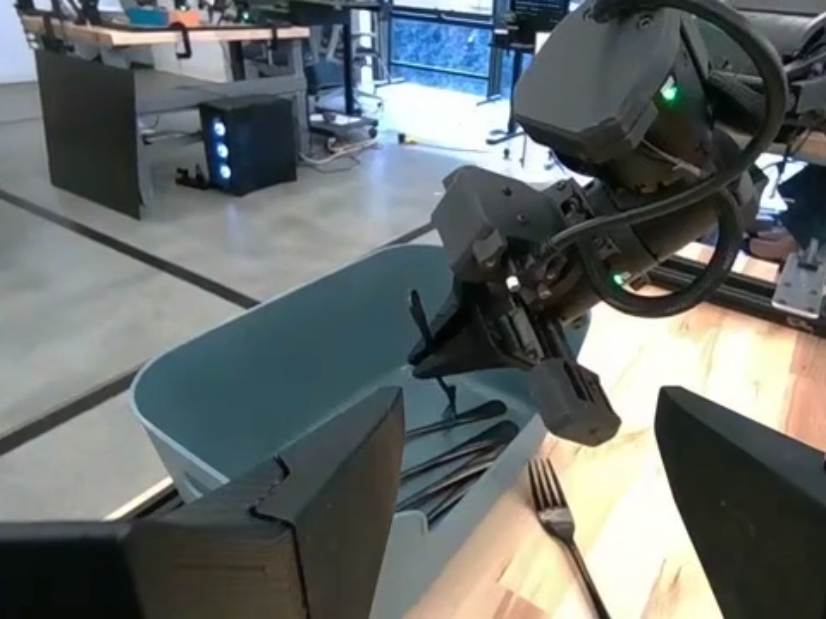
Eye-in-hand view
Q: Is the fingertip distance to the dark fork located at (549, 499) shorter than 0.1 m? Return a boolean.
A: false
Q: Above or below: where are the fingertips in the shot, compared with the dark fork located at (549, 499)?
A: above
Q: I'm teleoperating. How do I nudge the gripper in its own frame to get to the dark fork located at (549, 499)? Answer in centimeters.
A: 3.8 cm to the right, 20.2 cm down, 23.0 cm forward
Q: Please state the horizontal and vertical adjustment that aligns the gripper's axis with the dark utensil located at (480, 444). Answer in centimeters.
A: 1.1 cm to the left, 18.7 cm down
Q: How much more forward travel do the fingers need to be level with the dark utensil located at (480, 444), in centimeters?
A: roughly 27.7 cm
